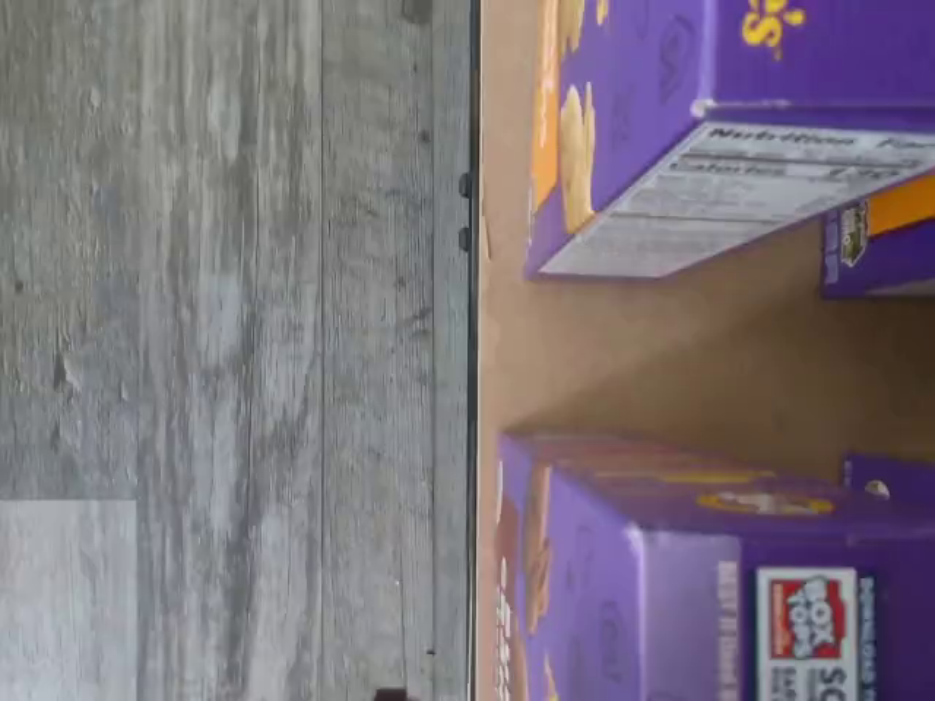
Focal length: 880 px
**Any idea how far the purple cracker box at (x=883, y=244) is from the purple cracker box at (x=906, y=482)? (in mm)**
The distance of the purple cracker box at (x=883, y=244) from the purple cracker box at (x=906, y=482) is about 74 millimeters.

